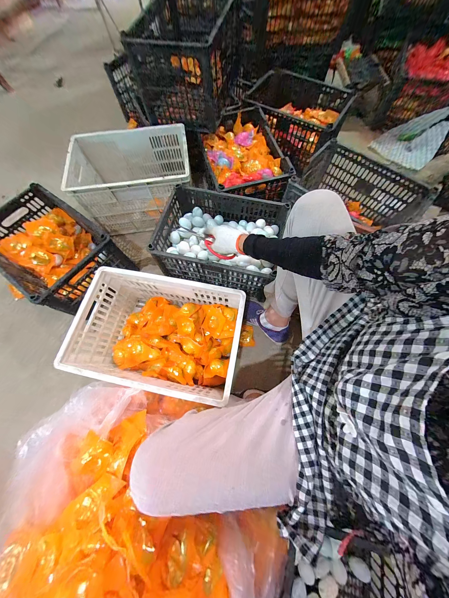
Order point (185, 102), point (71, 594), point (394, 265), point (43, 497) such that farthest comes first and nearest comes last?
point (185, 102) → point (43, 497) → point (71, 594) → point (394, 265)

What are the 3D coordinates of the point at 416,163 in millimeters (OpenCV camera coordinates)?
(970, -684, 951)

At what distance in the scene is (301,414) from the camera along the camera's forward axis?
34.1 centimetres

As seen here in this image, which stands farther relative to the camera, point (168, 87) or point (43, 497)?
point (168, 87)

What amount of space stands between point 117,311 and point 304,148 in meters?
1.110

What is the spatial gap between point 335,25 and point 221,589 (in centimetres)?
196.2

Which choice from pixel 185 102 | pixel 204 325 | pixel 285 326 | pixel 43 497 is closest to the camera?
pixel 43 497

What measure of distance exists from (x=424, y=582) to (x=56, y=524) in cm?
50.9

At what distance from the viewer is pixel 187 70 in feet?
2.252

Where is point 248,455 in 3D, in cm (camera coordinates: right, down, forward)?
(4.1, 26.7, 32.1)

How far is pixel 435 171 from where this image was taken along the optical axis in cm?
83.8

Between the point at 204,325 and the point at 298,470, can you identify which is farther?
the point at 204,325

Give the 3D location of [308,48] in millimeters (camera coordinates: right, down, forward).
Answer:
(441, -1309, 986)

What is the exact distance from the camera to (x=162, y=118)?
0.825m

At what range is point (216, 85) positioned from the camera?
0.810 meters

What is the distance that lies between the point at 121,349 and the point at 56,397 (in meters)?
0.537

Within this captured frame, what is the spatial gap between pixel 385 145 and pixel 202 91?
0.999 metres

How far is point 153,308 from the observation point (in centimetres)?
74.5

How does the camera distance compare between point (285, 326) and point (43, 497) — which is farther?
point (285, 326)

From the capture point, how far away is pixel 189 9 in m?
0.940

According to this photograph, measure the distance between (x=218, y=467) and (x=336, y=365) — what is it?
0.260 meters

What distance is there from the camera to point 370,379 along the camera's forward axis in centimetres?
21.1

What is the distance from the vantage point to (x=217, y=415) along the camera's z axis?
1.234 feet
